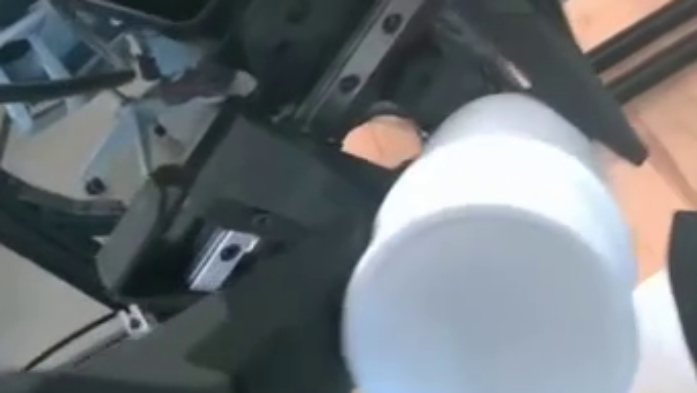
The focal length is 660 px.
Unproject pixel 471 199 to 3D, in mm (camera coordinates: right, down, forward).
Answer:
(15, 0, 80)

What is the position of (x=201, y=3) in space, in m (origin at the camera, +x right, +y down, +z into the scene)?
(-0.033, -0.044, 0.154)

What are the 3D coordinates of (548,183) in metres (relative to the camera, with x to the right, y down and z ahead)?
(0.026, -0.002, 0.085)

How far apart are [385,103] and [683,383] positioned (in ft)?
0.885

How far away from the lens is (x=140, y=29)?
0.156m

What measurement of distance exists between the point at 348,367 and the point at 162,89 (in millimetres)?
106

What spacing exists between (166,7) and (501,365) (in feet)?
0.358

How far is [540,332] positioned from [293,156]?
4.09 inches

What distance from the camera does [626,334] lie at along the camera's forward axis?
7.9cm

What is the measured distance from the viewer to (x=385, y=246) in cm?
8.2

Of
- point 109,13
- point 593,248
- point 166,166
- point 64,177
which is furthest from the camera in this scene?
point 64,177

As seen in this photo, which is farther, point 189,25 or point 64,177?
point 64,177

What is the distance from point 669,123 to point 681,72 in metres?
0.065

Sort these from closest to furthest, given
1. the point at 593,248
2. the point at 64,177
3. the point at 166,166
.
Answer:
the point at 593,248
the point at 166,166
the point at 64,177

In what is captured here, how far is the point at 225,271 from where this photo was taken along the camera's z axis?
0.207 meters

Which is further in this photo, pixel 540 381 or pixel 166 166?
pixel 166 166

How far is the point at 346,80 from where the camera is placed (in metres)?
0.165

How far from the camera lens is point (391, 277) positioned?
83 mm

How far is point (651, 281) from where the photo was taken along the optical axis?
0.302 m

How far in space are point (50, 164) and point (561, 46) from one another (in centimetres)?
330.3

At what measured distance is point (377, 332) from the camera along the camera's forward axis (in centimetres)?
8.5

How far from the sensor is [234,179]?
0.182 meters

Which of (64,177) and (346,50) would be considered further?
(64,177)
